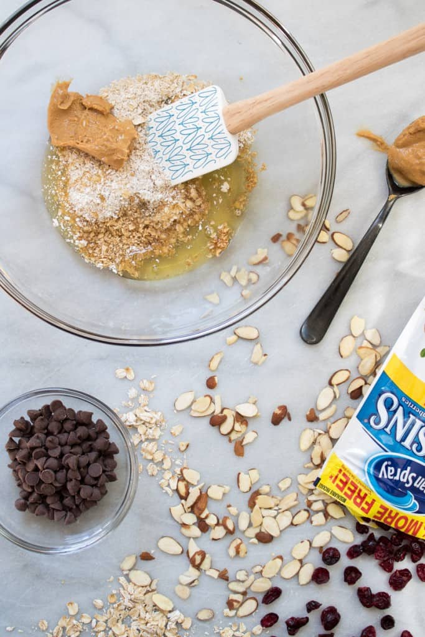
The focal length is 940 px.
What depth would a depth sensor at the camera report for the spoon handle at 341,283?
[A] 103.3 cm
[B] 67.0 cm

B

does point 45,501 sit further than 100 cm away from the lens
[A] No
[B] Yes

A

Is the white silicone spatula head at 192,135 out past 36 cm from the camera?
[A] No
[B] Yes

B

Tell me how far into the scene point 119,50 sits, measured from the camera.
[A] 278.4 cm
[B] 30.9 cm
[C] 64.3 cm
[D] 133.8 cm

C

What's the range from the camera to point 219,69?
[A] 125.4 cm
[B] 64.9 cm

B

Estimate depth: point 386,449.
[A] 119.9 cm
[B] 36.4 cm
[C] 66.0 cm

C

